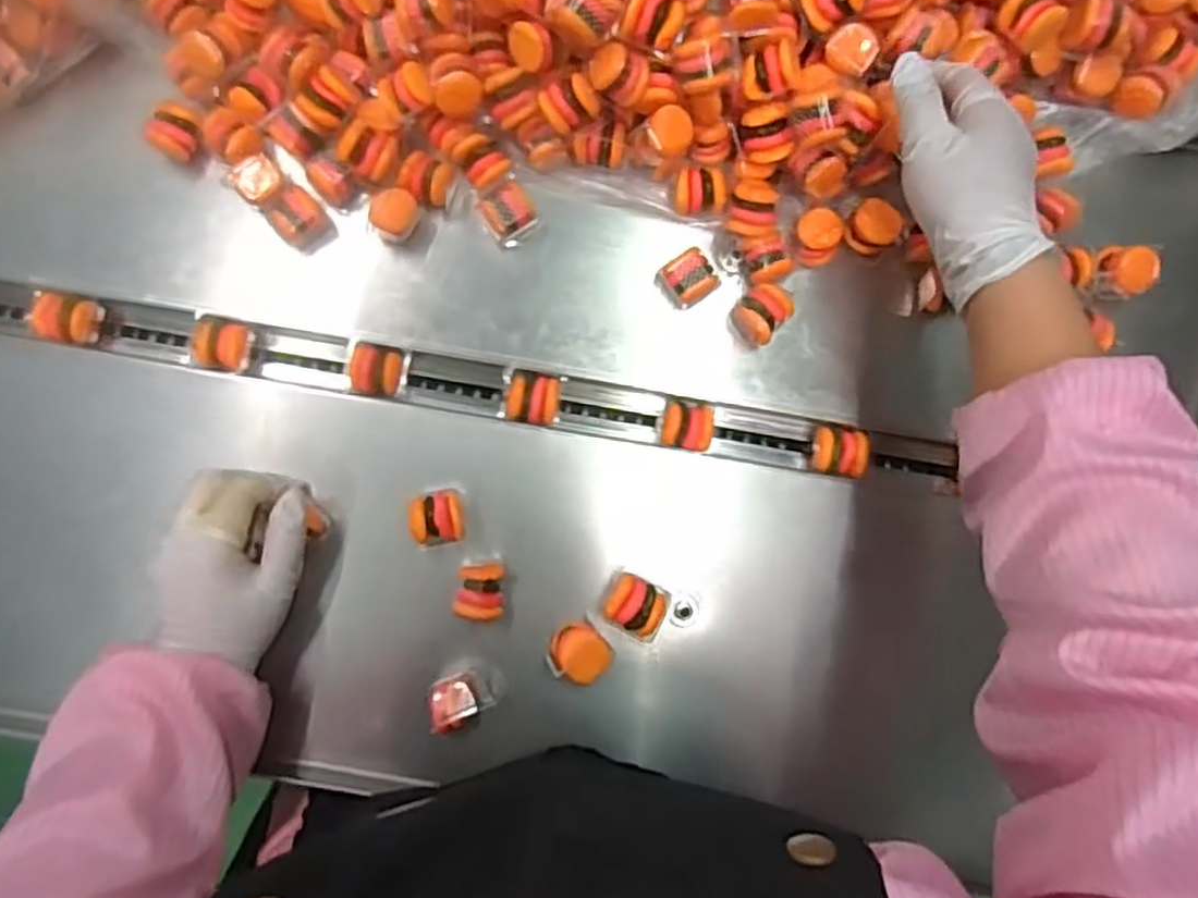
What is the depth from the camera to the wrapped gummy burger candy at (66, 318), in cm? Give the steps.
Edge pixels: (27, 311), (103, 328)
Physical size across the line of sight ~ 5.1 cm
Apparent size = sqrt((103 - 27)**2 + (328 - 311)**2) = 78 px
Focal length ~ 790 px
Distance from the camera = focal length * physical size / apparent size = 790 * 5.1 / 78 = 51.7 cm
